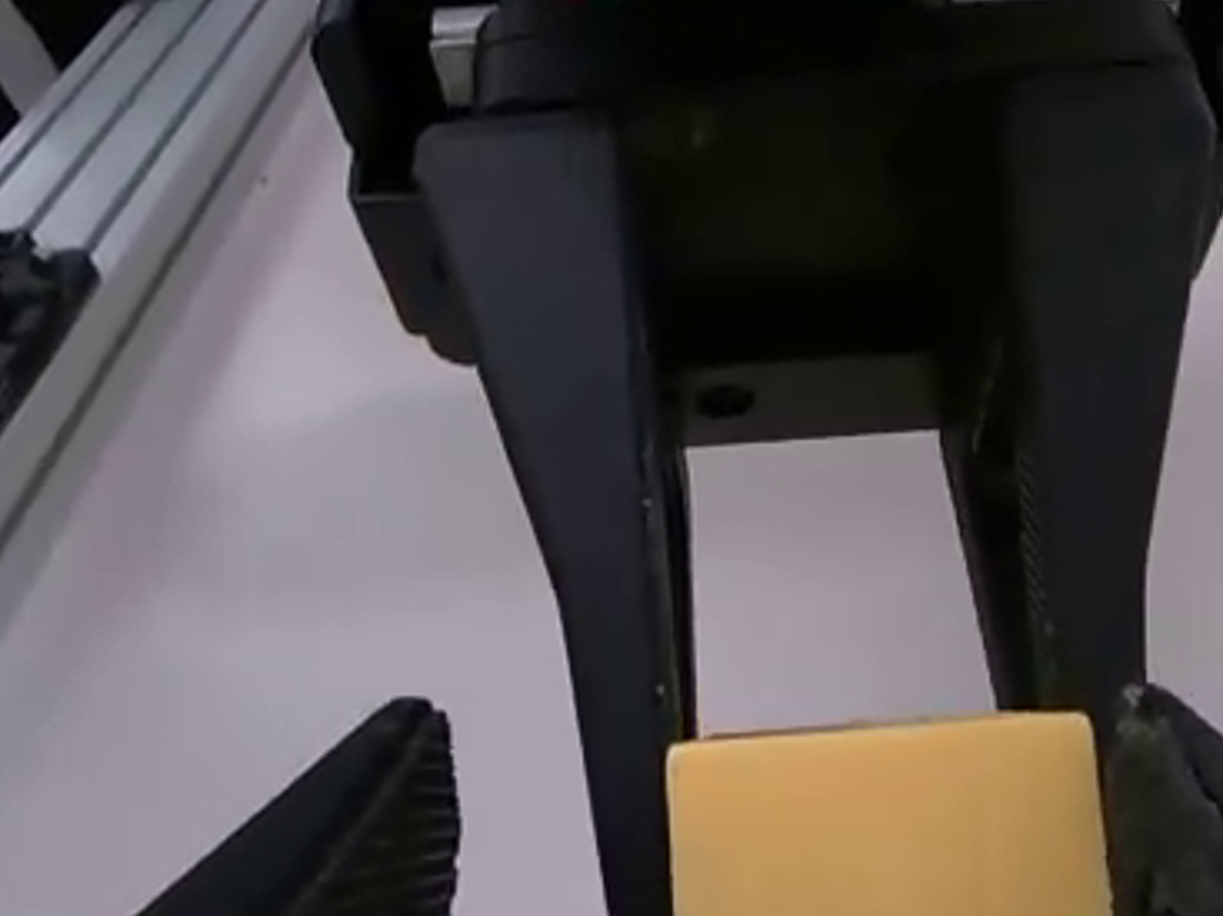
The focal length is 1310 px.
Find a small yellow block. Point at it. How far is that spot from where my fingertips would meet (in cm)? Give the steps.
Where the fingertips would meet: at (776, 764), depth ~ 9.5 cm
Small yellow block: at (884, 867), depth ~ 9.5 cm
Ahead = object depth - fingertip depth = 9.5 - 9.5 = 0.0 cm
Right of the fingertips ~ 0.8 cm
Down from the fingertips ~ 0.8 cm
Total distance = sqrt(ahead**2 + right**2 + down**2) = sqrt(0.0**2 + 0.8**2 + 0.8**2) = 1.1 cm
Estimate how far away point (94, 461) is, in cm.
46.8
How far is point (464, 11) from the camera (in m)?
0.14
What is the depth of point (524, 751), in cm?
33.0
